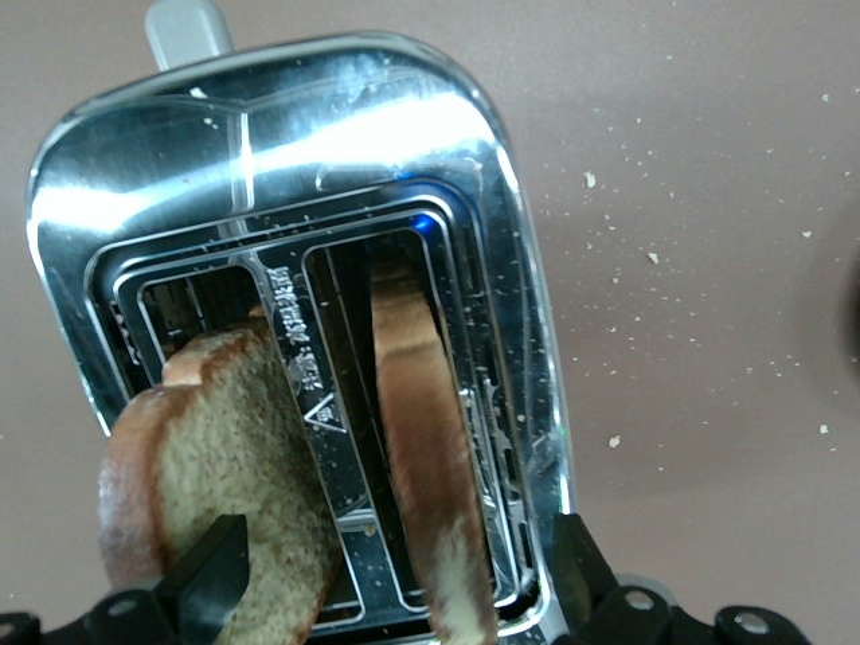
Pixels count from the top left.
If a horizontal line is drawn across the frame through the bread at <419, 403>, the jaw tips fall below it.
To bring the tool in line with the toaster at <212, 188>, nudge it left.
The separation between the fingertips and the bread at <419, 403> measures 2in.
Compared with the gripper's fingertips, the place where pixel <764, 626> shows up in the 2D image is lower.
